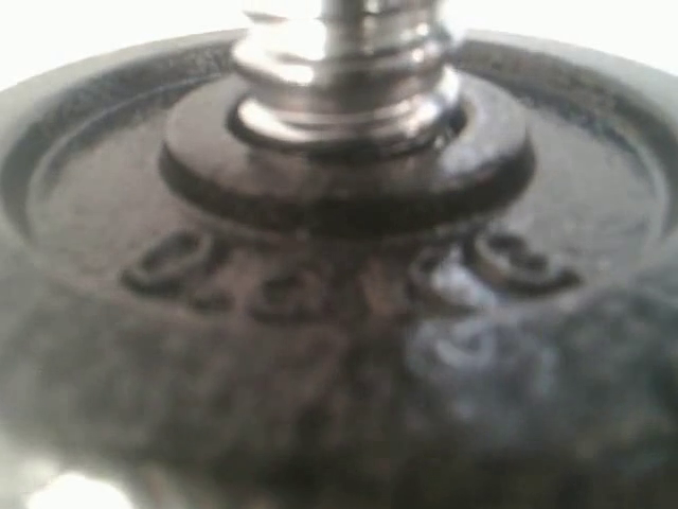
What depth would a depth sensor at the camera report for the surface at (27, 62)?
8.3 inches
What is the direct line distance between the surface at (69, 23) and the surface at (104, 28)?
0.6 inches
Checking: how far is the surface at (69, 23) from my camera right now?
8.3 inches
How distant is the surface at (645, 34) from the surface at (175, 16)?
7.3 inches
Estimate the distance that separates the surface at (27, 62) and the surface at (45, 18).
0.7 inches
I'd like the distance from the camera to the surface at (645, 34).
8.1 inches
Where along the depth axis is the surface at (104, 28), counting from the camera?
8.3 inches
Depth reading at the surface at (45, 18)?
8.3 inches
